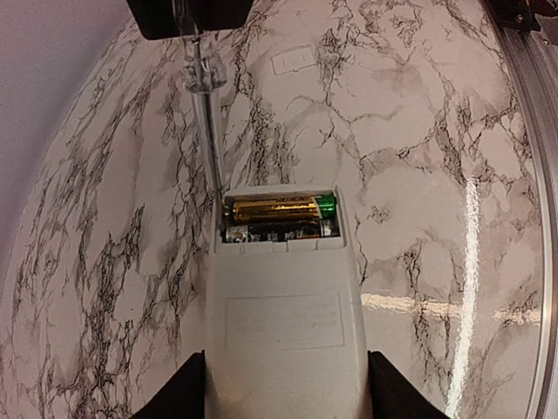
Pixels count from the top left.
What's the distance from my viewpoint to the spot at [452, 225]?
Approximately 20.4cm.
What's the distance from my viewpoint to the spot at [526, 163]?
Approximately 20.0cm.
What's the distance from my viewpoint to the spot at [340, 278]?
Approximately 9.7cm.
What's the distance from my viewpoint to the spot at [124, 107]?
Approximately 37.3cm.
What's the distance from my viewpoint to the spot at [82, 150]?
Approximately 37.1cm.
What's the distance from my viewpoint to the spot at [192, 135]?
Approximately 30.7cm.
